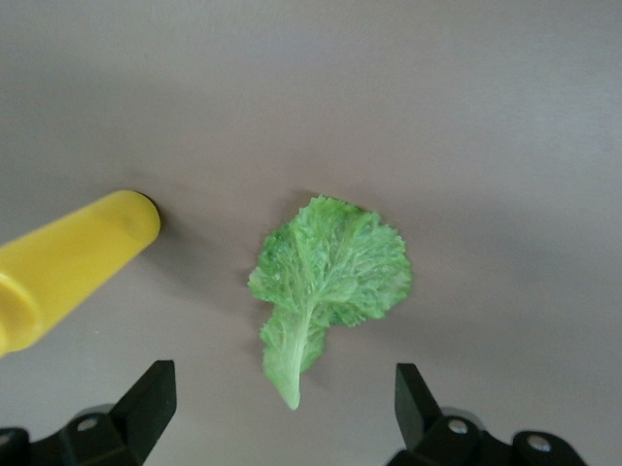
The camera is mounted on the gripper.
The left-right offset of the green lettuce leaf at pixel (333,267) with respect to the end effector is 2.7 centimetres right.
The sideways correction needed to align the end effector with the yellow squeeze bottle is 12.0 centimetres left.
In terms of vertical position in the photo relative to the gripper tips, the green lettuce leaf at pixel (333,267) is further up.
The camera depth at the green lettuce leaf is 28.0 centimetres.
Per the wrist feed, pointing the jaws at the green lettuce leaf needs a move up.
